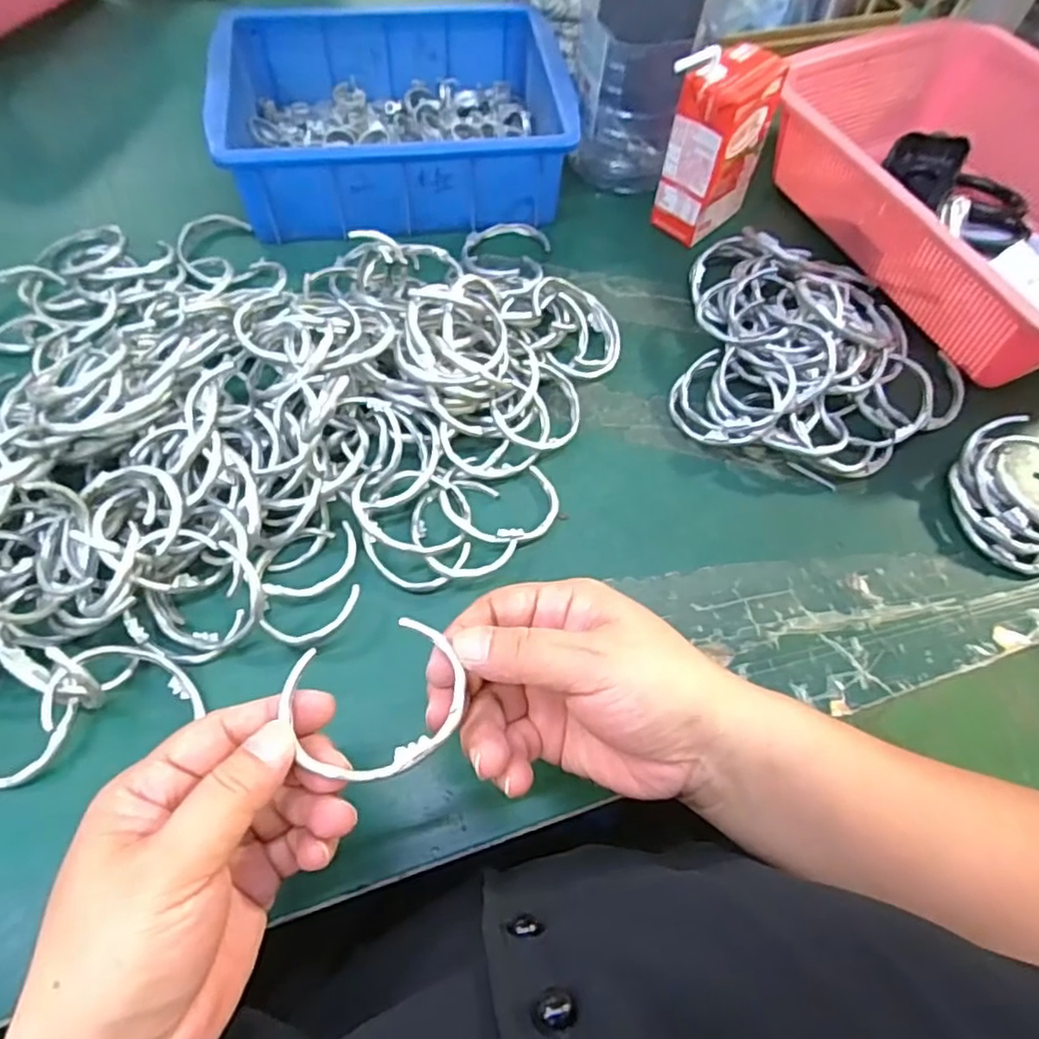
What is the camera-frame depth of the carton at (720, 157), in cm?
46.9
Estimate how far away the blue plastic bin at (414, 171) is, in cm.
49.4
